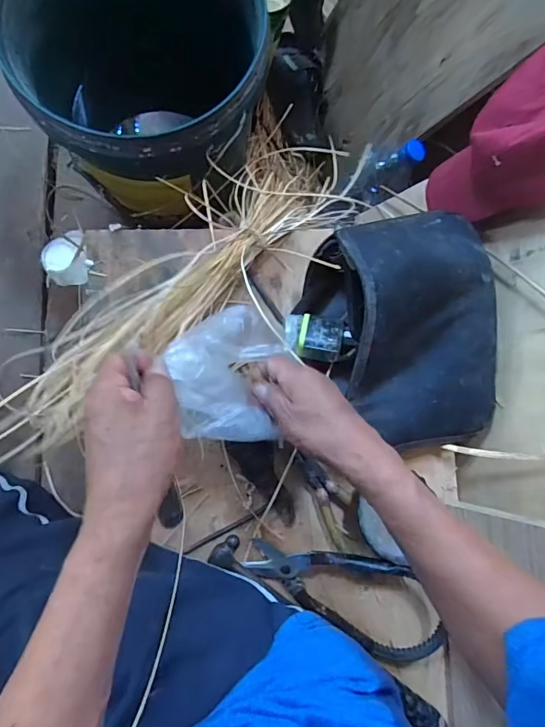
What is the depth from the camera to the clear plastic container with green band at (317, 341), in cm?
43.5
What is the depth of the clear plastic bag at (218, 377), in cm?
37.0
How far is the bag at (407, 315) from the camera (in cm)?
42.8
